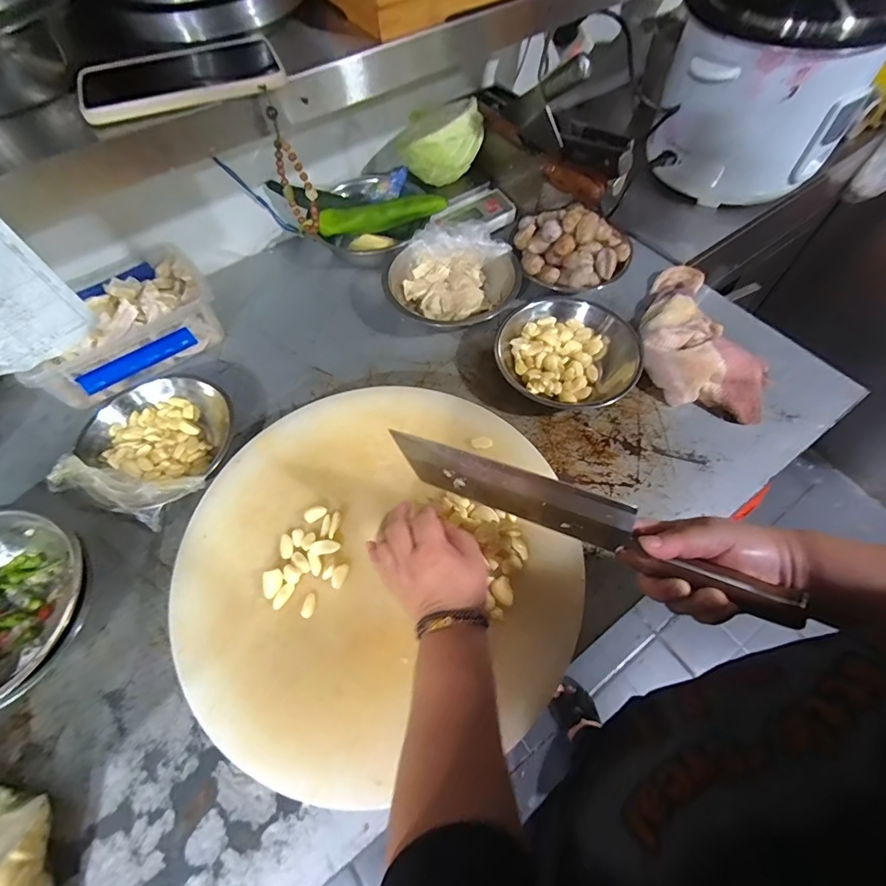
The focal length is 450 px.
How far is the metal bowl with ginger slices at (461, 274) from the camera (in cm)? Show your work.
Opposite edges: (385, 275), (521, 275)
Real span: about 21.2 cm
Apparent span = 521 - 385 = 136 px
Depth = focal length * real span / apparent span = 450 * 21.2 / 136 = 70.1 cm
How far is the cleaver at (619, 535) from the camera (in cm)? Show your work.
Opposite edges: (391, 437), (807, 609)
Real span: about 36.3 cm
Apparent span = sqrt((807 - 391)^2 + (609 - 437)^2) = 450 px
Depth = focal length * real span / apparent span = 450 * 36.3 / 450 = 36.3 cm
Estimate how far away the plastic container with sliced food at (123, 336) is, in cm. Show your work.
Opposite edges: (17, 378), (205, 283)
Real span: about 30.6 cm
Apparent span = sqrt((205 - 17)^2 + (378 - 283)^2) = 211 px
Depth = focal length * real span / apparent span = 450 * 30.6 / 211 = 65.3 cm
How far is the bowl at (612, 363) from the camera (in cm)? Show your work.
Opposite edges: (493, 353), (641, 353)
Real span: about 20.6 cm
Apparent span = 641 - 493 = 148 px
Depth = focal length * real span / apparent span = 450 * 20.6 / 148 = 62.6 cm
